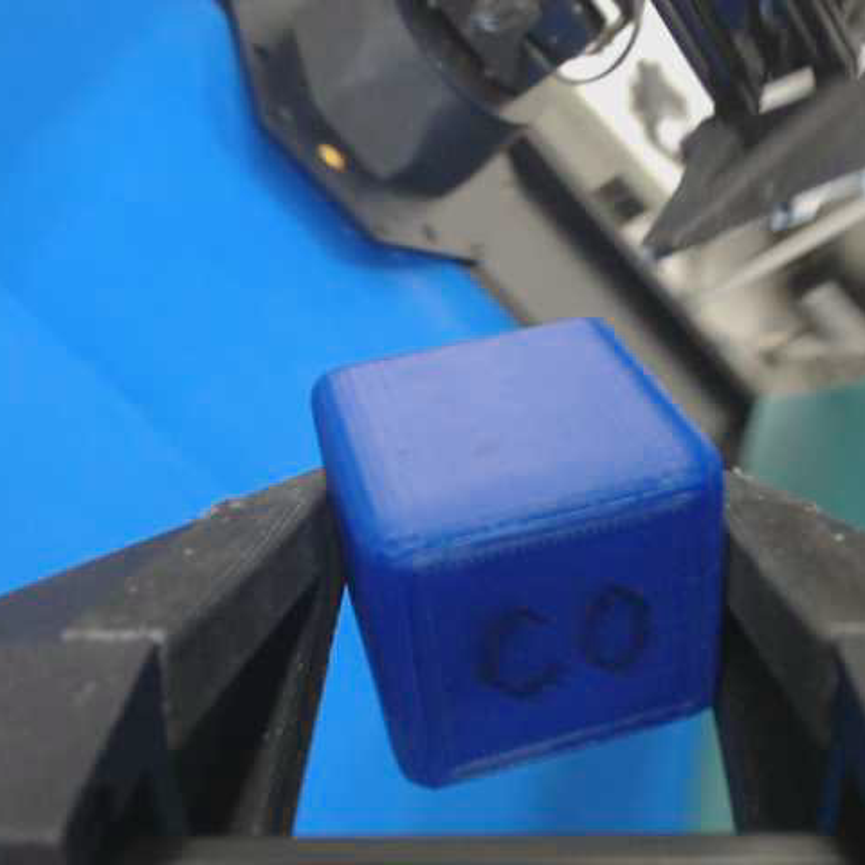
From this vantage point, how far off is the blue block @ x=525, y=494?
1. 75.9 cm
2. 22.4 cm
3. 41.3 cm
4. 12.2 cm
4
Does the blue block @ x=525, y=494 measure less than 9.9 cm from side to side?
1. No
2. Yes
2
